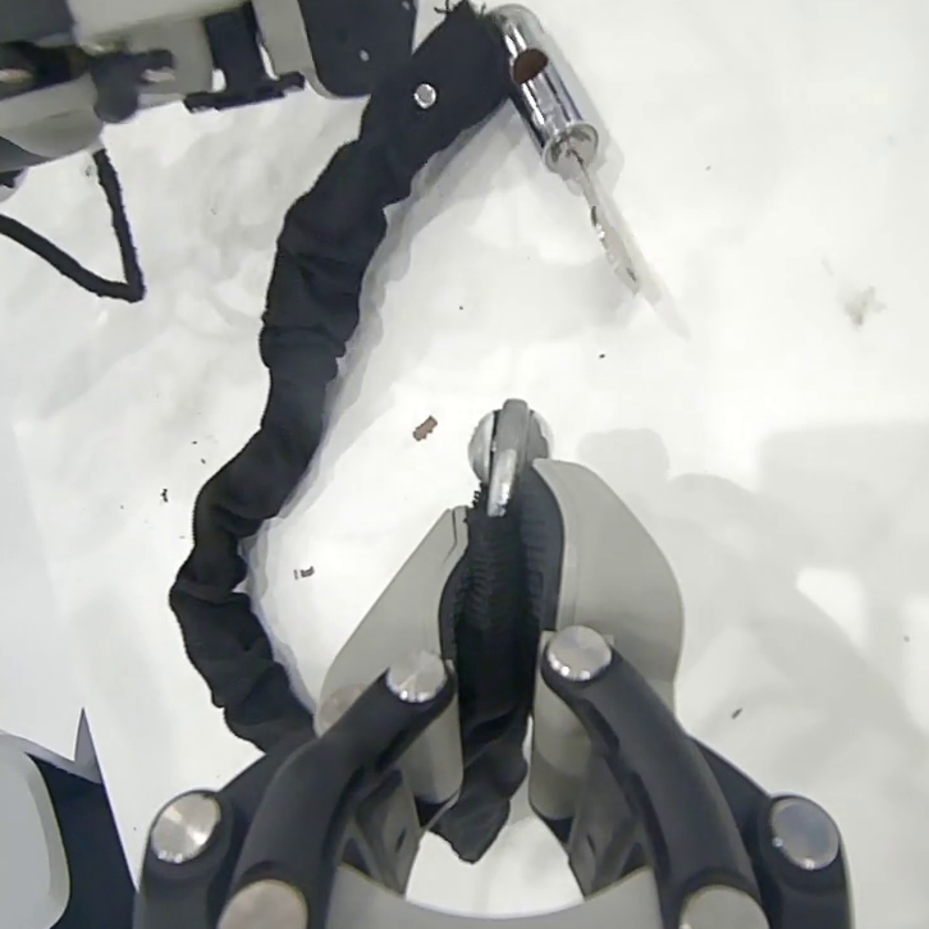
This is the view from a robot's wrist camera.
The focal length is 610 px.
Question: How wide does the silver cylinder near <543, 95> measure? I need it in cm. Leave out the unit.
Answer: 1.8

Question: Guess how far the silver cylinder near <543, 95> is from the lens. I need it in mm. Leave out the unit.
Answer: 169

